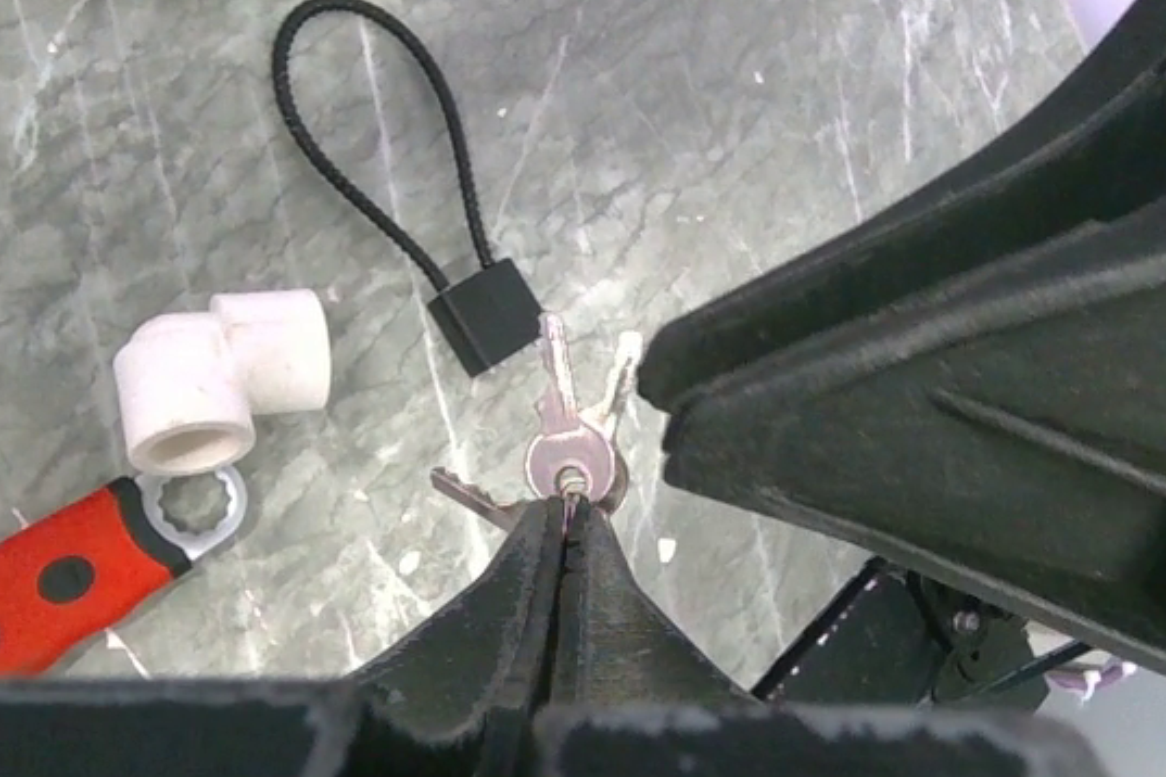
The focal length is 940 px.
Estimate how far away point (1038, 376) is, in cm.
12.1
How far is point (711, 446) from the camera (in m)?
0.122
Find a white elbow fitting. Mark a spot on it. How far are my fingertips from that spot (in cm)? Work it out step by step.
Where the fingertips would meet: at (571, 526), depth: about 14.9 cm
White elbow fitting: at (224, 365), depth: about 26.4 cm
Ahead = object depth - fingertip depth = 26.4 - 14.9 = 11.5 cm
Right of the fingertips: about -10.3 cm
Down from the fingertips: about -3.2 cm
Distance = sqrt(ahead^2 + right^2 + down^2) = sqrt(11.5^2 + (-10.3)^2 + (-3.2)^2) = 15.8 cm
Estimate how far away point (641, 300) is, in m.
0.382
